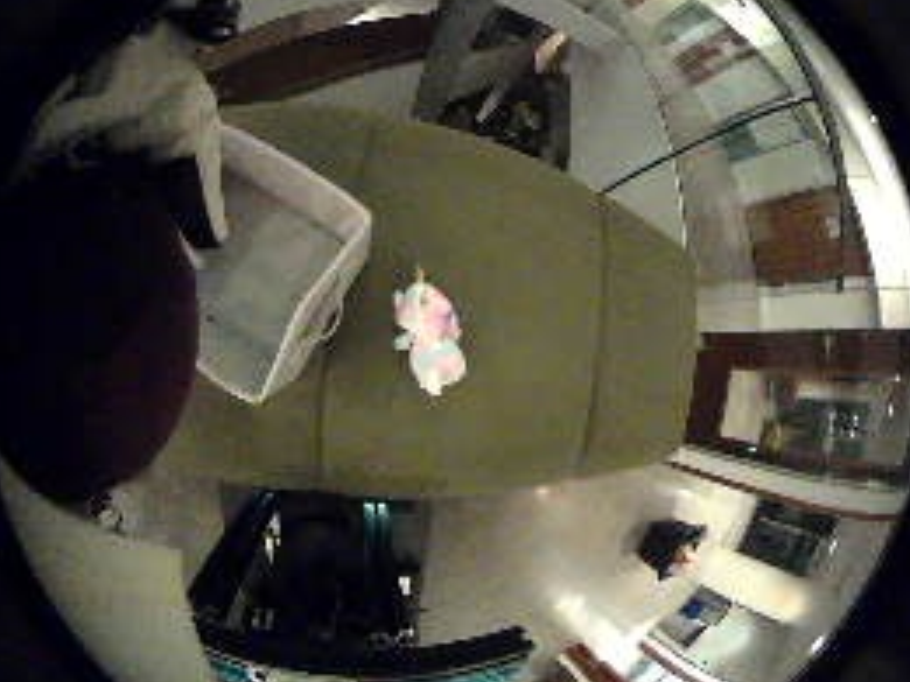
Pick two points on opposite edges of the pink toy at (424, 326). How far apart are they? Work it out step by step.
Real size ≈ 14.0 cm
Endpoints: (403, 292), (457, 378)
Size in pixels = √((457 - 403)² + (378 - 292)²) = 102 px
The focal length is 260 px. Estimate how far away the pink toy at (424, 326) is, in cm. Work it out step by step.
Depth = focal length · real size / size in pixels = 260 · 14.0 / 102 = 35.7 cm
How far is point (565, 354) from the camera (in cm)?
53.0
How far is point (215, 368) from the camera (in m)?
0.212
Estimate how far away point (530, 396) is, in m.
0.505
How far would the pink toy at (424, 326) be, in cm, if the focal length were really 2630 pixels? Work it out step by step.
Depth = focal length · real size / size in pixels = 2630 · 14.0 / 102 = 361.0 cm
